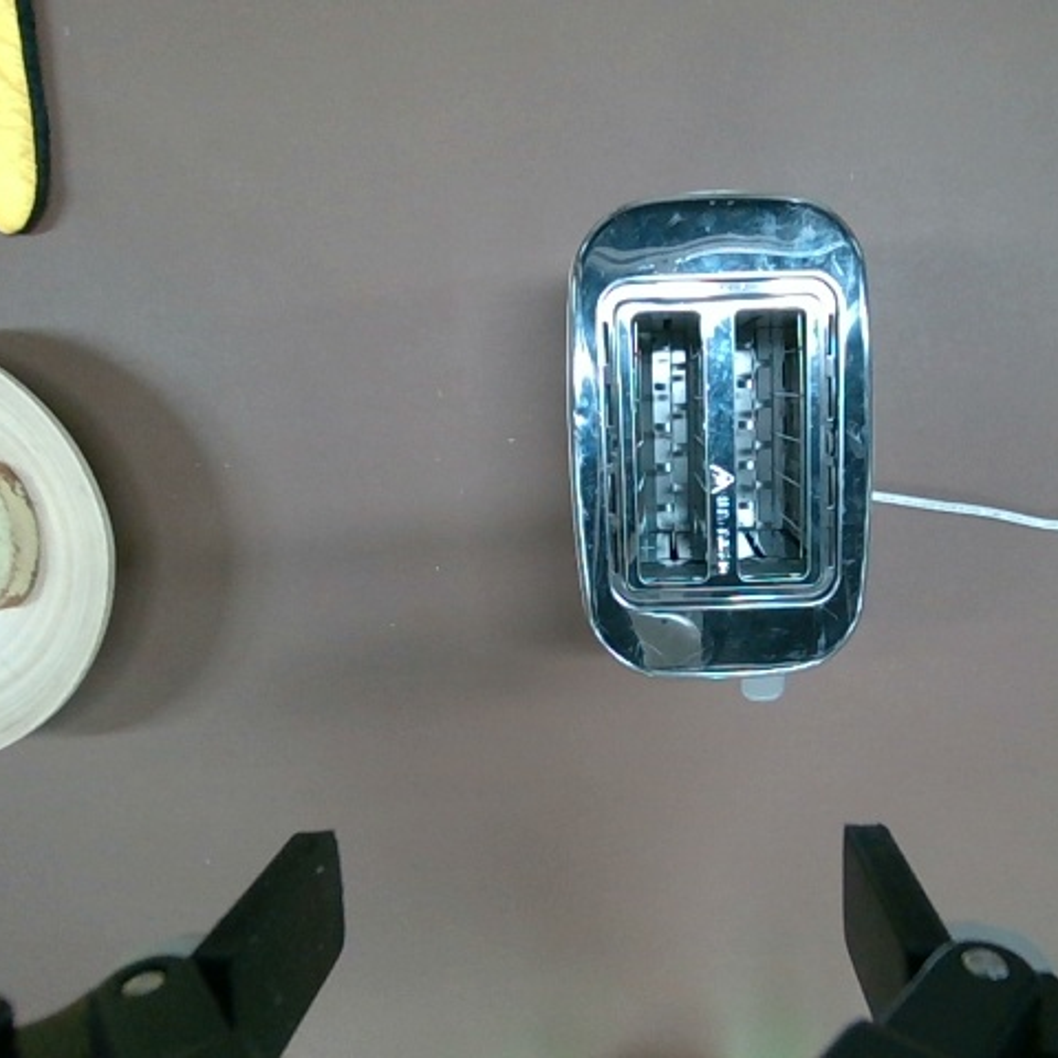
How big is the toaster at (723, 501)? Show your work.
True size: about 24.4 cm
Edge pixels: (713, 194), (729, 675)
Size in the image = sqrt((729 - 713)^2 + (675 - 194)^2) = 481 px
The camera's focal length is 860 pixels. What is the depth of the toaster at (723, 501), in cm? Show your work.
Depth = focal length * true size / size in the image = 860 * 24.4 / 481 = 43.6 cm
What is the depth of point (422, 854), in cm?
67.1
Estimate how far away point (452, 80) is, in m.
0.571
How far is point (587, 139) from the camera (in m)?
0.577
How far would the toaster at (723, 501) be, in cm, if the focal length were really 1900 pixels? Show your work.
Depth = focal length * true size / size in the image = 1900 * 24.4 / 481 = 96.4 cm
